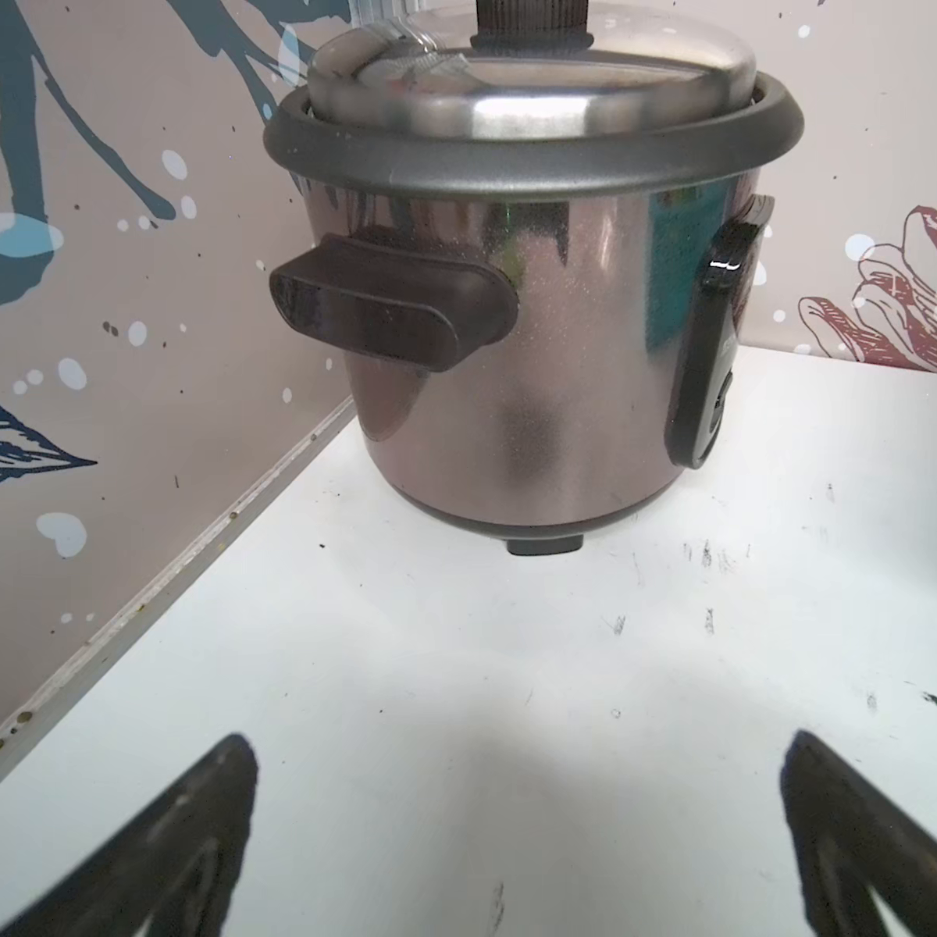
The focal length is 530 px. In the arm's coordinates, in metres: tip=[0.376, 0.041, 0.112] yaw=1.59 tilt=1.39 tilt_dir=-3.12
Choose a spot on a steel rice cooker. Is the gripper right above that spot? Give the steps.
Steel rice cooker: at (525, 154)
Where the gripper would land: (519, 930)
Gap right in the picture ≈ 0.003 m
Gap up in the picture ≈ 0.112 m
Picture right, in the arm's axes = (cos(yaw), sin(yaw)) = (cos(1.59), sin(1.59)) = (-0.019, 1.000)
Picture up, in the arm's axes = (-sin(yaw), cos(yaw)) = (-1.000, -0.019)
Move = gap right · picture right + gap up · picture up = 0.003 · (-0.019, 1.000) + 0.112 · (-1.000, -0.019) = (-0.112, 0.001) m
Goal = tip + move = (0.376, 0.041) + (-0.112, 0.001) = (0.264, 0.042) m
Length of the move = √((-0.112)² + 0.001²) = 0.112 m
Lined up (within 0.02 m)? 0.112 ≥ 0.02, so no
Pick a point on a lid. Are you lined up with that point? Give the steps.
Lid: at (509, 69)
Where the gripper would land: (519, 930)
Gap right in the picture ≈ 0.000 m
Gap up in the picture ≈ 0.146 m
Picture right, in the arm's axes = (cos(yaw), sin(yaw)) = (cos(1.59), sin(1.59)) = (-0.019, 1.000)
Picture up, in the arm's axes = (-sin(yaw), cos(yaw)) = (-1.000, -0.019)
Move = gap right · picture right + gap up · picture up = 0.000 · (-0.019, 1.000) + 0.146 · (-1.000, -0.019) = (-0.146, -0.003) m
Goal = tip + move = (0.376, 0.041) + (-0.146, -0.003) = (0.230, 0.038) m
Length of the move = √((-0.146)² + (-0.003)²) = 0.146 m
Lined up (within 0.02 m)? 0.146 ≥ 0.02, so no
